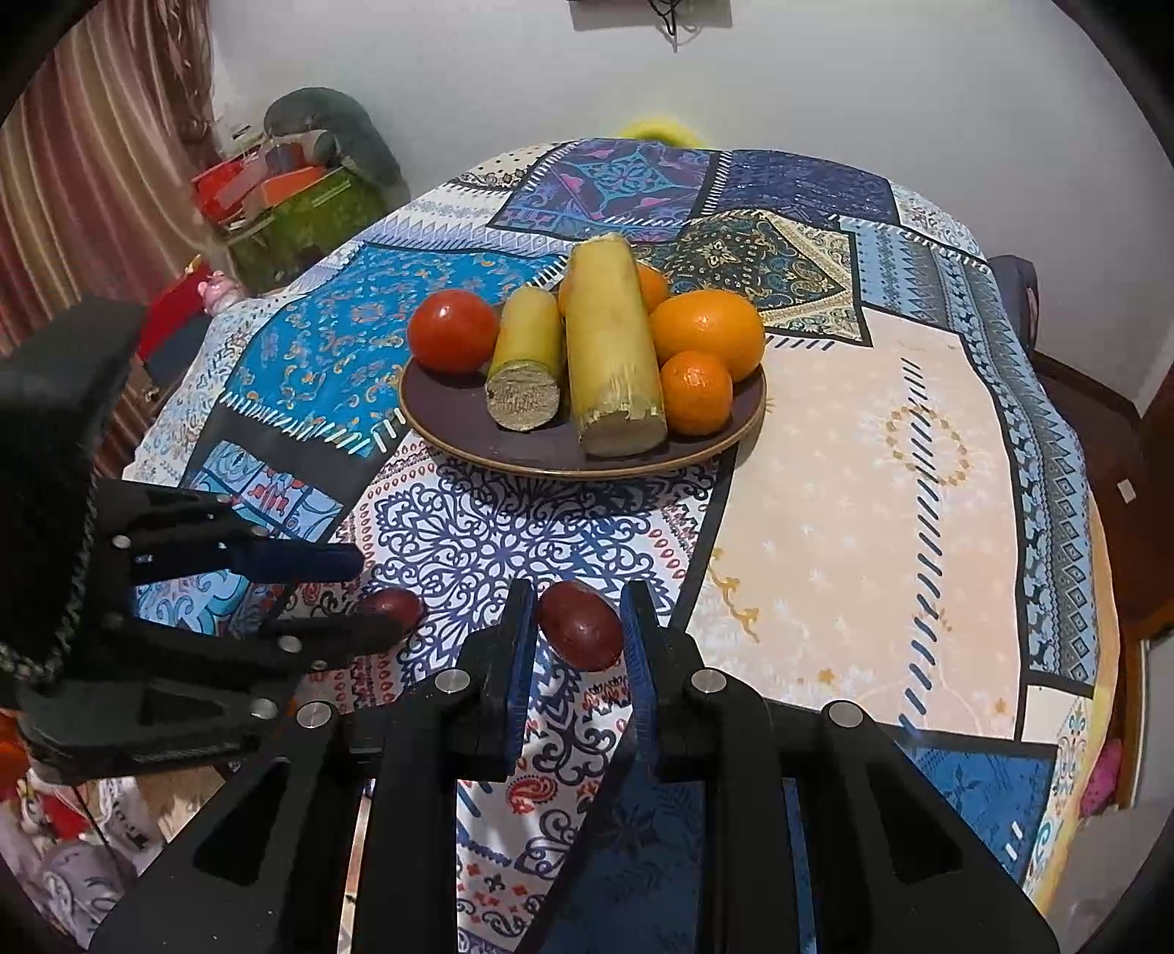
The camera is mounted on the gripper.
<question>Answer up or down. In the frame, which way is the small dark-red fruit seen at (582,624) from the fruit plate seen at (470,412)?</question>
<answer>down</answer>
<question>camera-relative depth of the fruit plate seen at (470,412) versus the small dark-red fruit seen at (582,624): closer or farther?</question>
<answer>farther</answer>
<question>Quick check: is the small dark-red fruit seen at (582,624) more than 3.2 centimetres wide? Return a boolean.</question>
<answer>false</answer>
